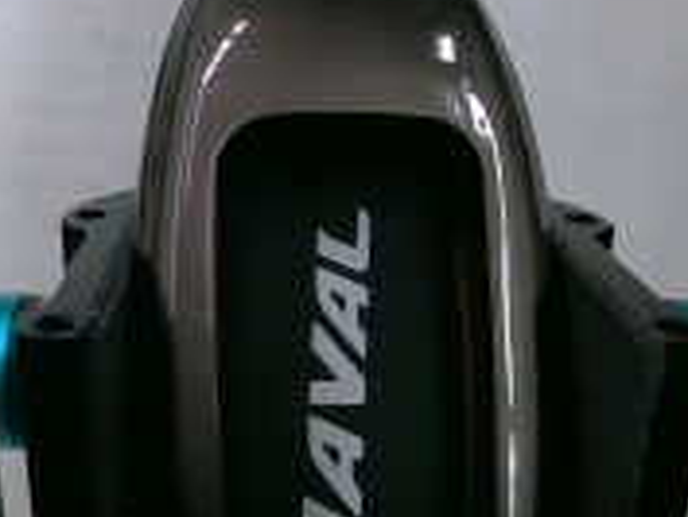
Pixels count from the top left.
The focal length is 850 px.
sensor-to-glossy brown-grey key fob seen at (336, 394) distance ... 0.078 m.
pixel (406, 309) camera range ... 0.079 m.
pixel (565, 386) depth ... 0.082 m.
distance between the glossy brown-grey key fob seen at (336, 394) and pixel (495, 99) ... 0.031 m.
pixel (36, 52) depth ... 0.239 m.
camera-to-pixel (277, 515) distance ... 0.078 m.
pixel (355, 169) depth from viewpoint ... 0.080 m.
